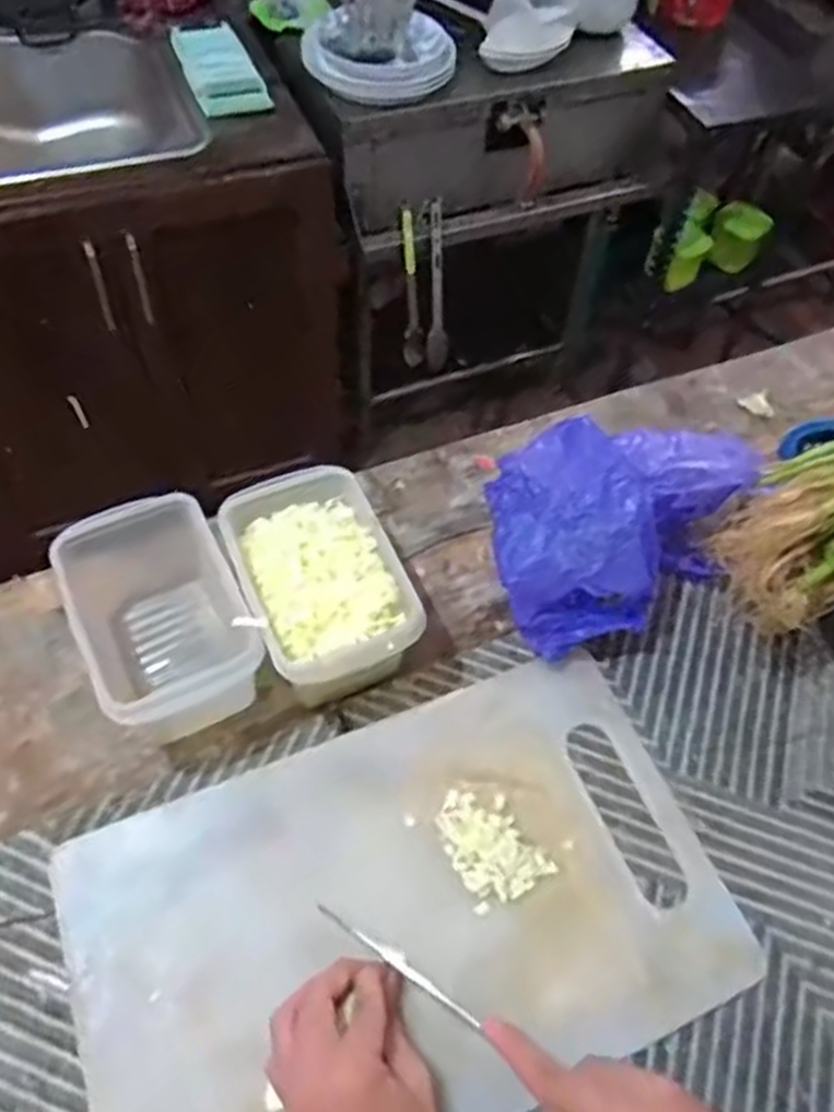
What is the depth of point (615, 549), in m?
0.582
